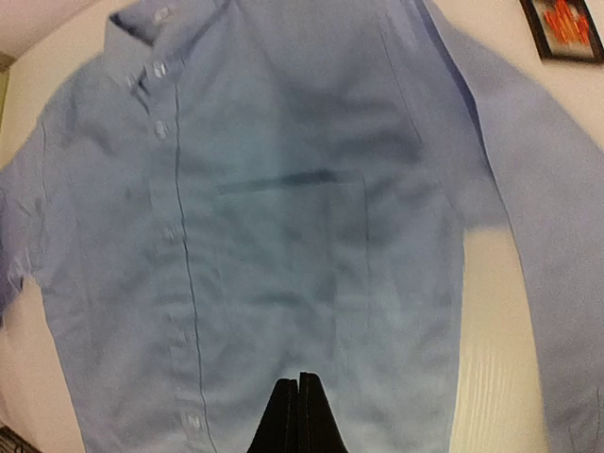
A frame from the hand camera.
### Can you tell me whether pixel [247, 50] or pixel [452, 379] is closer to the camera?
pixel [452, 379]

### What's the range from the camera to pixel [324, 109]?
about 0.226 meters

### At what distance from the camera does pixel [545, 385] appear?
about 0.183 meters

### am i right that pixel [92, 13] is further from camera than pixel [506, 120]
yep

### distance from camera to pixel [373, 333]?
about 0.218 meters

